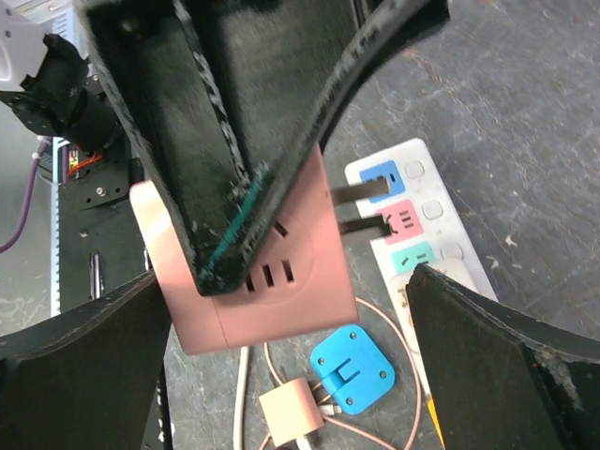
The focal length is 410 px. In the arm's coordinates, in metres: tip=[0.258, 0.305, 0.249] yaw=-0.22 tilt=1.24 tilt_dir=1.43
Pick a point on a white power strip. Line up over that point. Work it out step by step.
White power strip: at (427, 241)
Spot straight below the gripper: (290, 271)
Gap right in the picture ≈ 0.068 m
Gap up in the picture ≈ 0.070 m
Picture right, in the arm's axes = (cos(yaw), sin(yaw)) = (cos(-0.22), sin(-0.22)) = (0.976, -0.218)
Picture up, in the arm's axes = (-sin(yaw), cos(yaw)) = (0.218, 0.976)
Move = gap right × picture right + gap up × picture up = 0.068 × (0.976, -0.218) + 0.070 × (0.218, 0.976) = (0.082, 0.053) m
New position = tip + move = (0.258, 0.305) + (0.082, 0.053) = (0.340, 0.358) m
Distance to move = √(0.082² + 0.053²) = 0.098 m
Lined up to begin with (within 0.02 m)? 0.098 ≥ 0.02, so no
